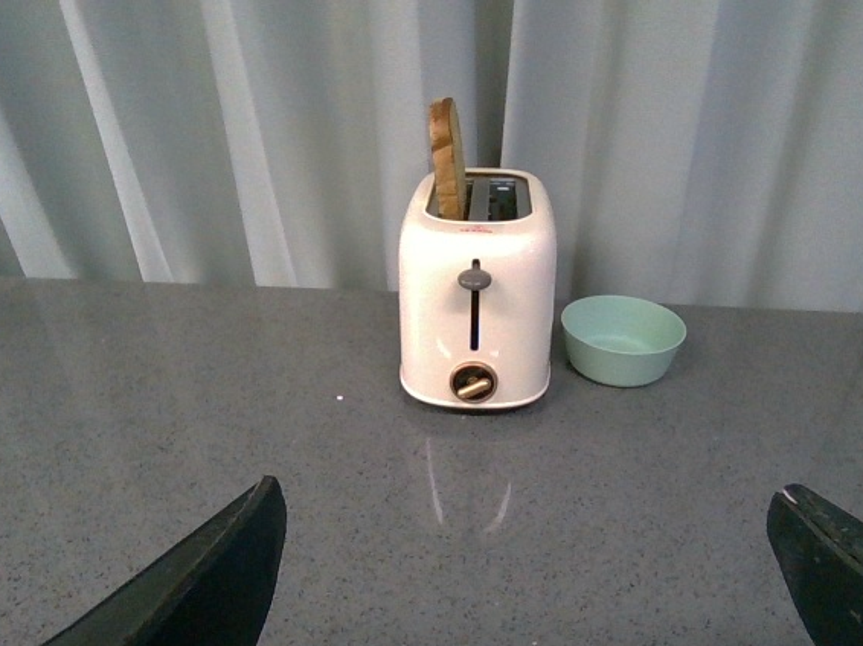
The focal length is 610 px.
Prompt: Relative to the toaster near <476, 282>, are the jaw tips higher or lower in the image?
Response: lower

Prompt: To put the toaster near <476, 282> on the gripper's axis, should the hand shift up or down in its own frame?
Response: down

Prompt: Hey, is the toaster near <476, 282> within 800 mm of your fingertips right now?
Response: yes

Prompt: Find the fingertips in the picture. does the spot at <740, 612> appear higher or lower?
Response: lower

